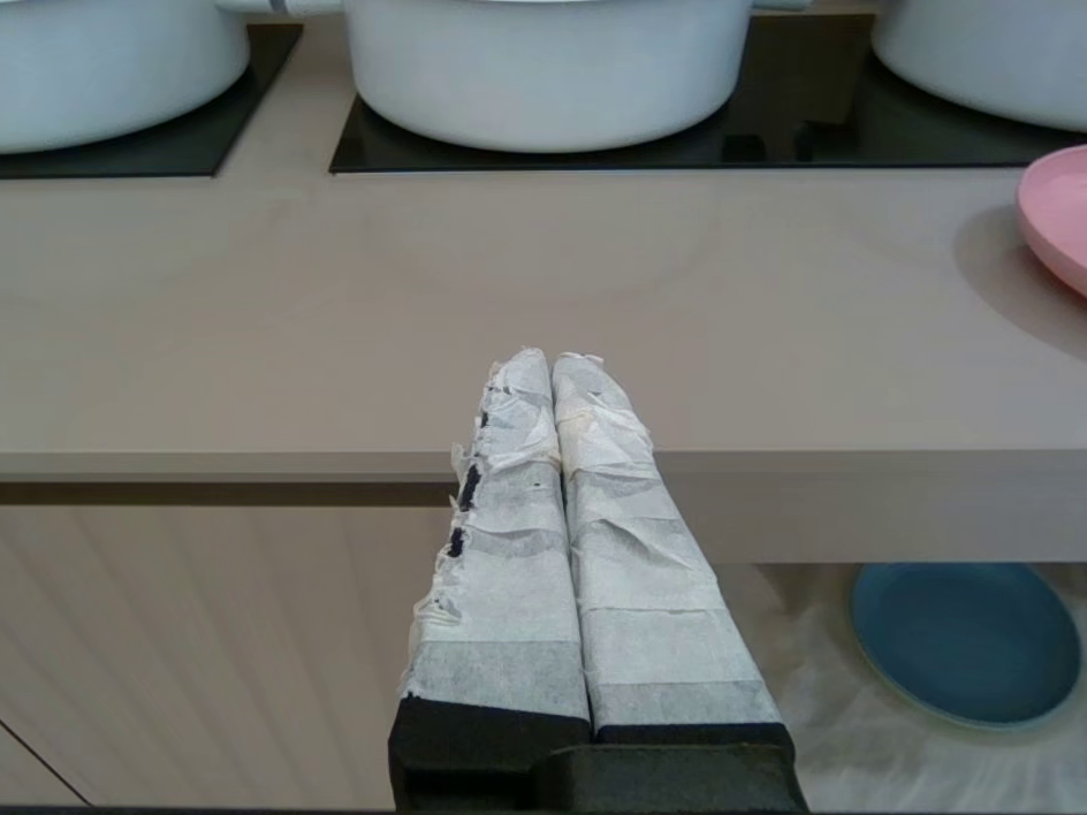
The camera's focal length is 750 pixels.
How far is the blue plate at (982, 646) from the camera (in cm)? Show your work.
Actual size: about 18.8 cm
Edges: (860, 646), (1080, 646)
Size in the image = 1080 - 860 = 220 px
Distance = focal length * actual size / size in the image = 750 * 18.8 / 220 = 64.1 cm
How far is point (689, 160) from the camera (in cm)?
46.2
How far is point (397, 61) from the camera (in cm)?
44.9
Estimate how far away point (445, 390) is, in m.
0.333
